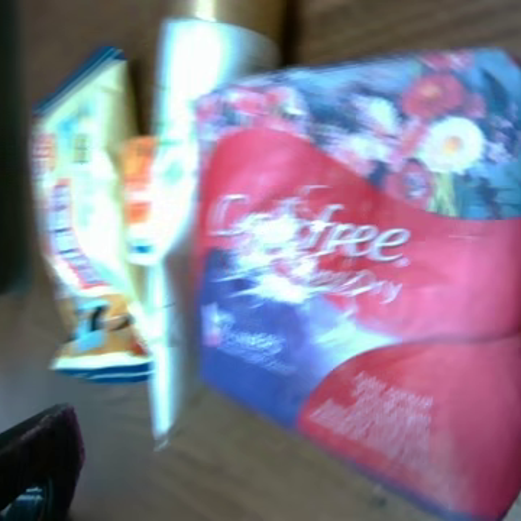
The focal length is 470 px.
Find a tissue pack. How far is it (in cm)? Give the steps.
Pixel: (381, 274)
Endpoints: (375, 475), (390, 58)
Apparent size = sqrt((390 - 375)^2 + (475 - 58)^2) = 417 px
True size: about 11.2 cm
Distance from the camera = focal length * true size / apparent size = 470 * 11.2 / 417 = 12.6 cm
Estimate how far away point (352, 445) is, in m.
0.135
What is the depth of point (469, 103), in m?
0.106
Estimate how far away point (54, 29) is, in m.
0.408
